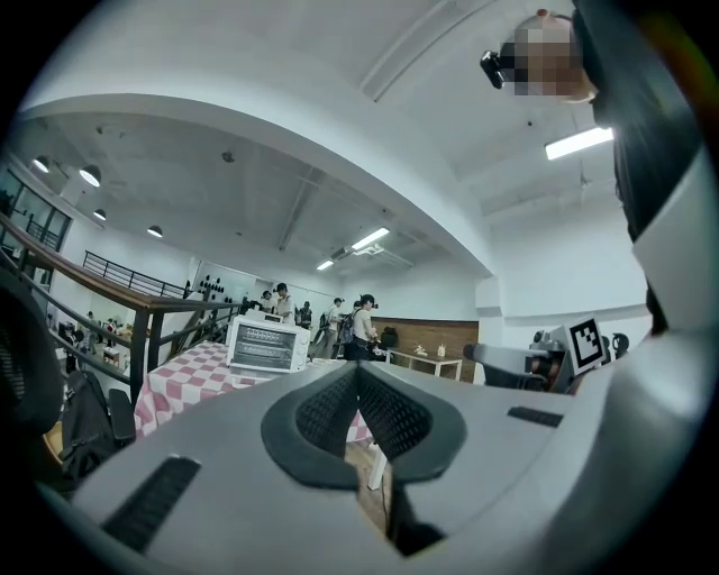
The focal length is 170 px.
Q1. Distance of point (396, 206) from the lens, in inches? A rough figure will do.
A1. I'd say 56 in.

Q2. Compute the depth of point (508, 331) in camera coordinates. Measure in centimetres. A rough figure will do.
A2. The depth is 207 cm.

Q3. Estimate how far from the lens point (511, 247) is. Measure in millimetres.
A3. It's about 2243 mm away.

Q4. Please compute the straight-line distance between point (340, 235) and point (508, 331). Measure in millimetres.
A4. Approximately 4444 mm.

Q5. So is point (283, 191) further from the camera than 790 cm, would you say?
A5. no

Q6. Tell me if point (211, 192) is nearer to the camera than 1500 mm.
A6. no

